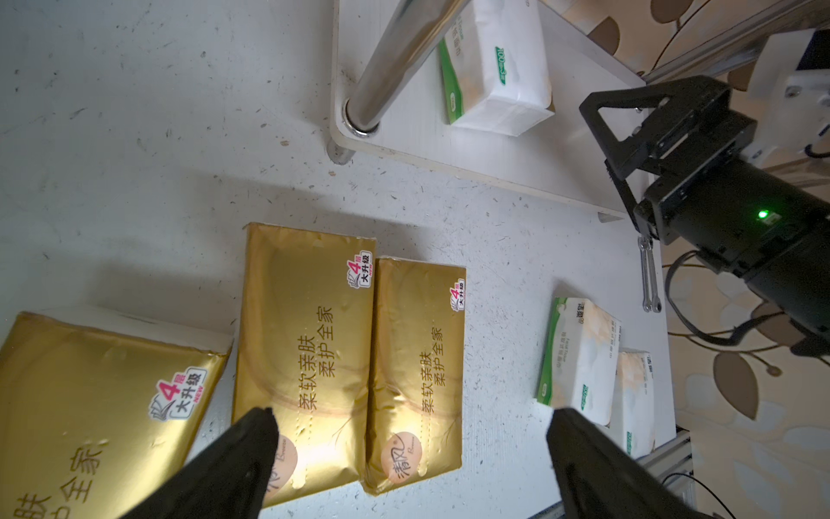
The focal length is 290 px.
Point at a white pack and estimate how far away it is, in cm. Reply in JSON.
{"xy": [491, 49], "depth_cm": 21.7}
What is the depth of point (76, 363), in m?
0.132
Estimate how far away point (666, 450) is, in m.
0.543
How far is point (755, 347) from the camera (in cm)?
53.2
